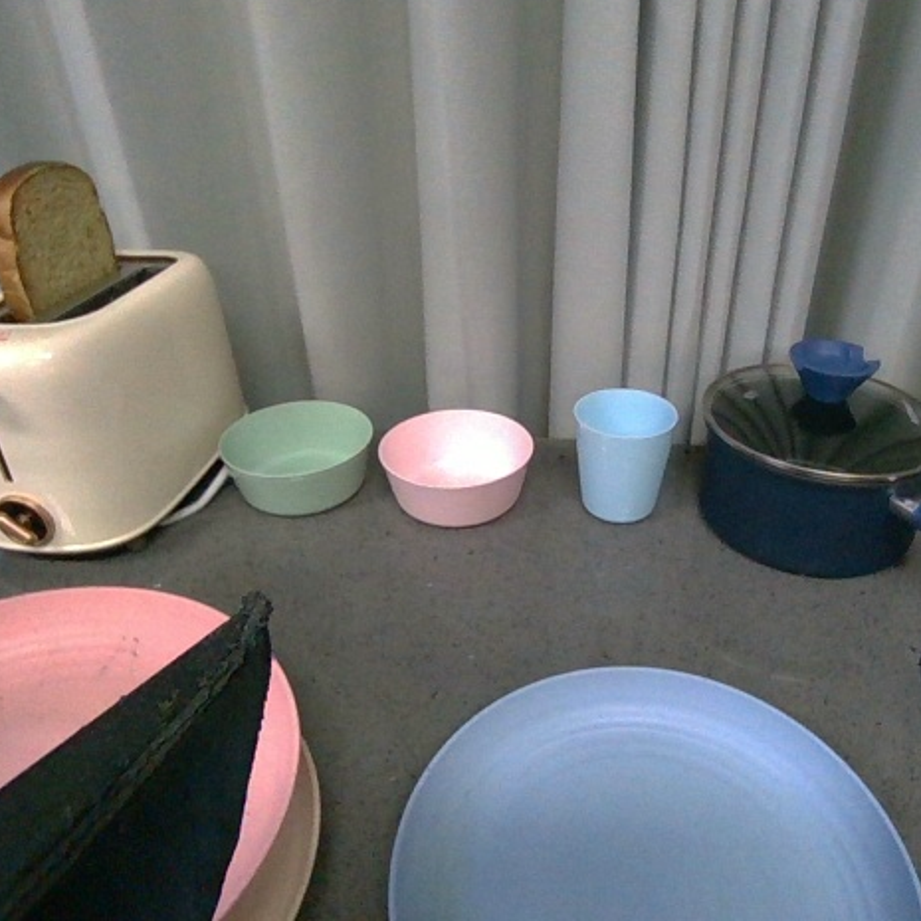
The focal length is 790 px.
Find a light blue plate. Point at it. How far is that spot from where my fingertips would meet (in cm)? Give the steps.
Where the fingertips would meet: pixel (587, 632), depth ≈ 10.0 cm
Light blue plate: pixel (618, 793), depth ≈ 38.8 cm
Forward = object depth - fingertip depth = 38.8 - 10.0 = 28.8 cm
Right of the fingertips ≈ 3.8 cm
Down from the fingertips ≈ 14.4 cm
Straight-line distance = sqrt(forward^2 + right^2 + down^2) = sqrt(28.8^2 + 3.8^2 + 14.4^2) = 32.4 cm
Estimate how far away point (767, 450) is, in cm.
52.2
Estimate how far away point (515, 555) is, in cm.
56.0
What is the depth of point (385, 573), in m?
0.541
